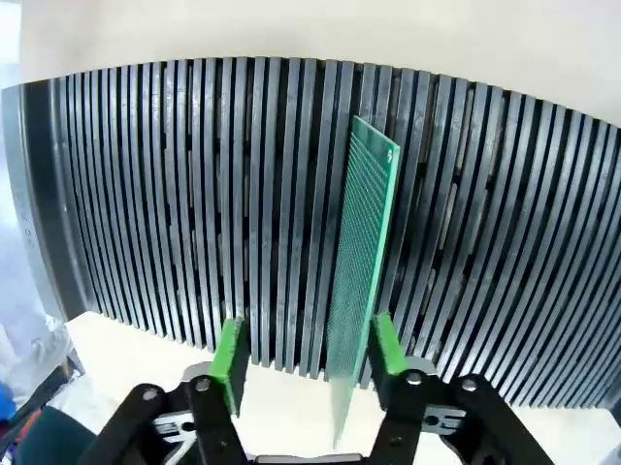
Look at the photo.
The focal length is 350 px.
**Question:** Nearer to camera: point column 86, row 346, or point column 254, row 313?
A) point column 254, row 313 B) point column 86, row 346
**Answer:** A)

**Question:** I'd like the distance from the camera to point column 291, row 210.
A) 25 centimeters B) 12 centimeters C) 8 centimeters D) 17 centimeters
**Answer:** D)

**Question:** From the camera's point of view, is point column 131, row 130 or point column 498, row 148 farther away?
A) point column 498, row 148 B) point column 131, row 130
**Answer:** B)

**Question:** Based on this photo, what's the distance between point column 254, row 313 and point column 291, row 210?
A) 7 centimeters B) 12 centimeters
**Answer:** A)

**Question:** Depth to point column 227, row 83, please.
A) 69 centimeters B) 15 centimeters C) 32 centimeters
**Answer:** B)

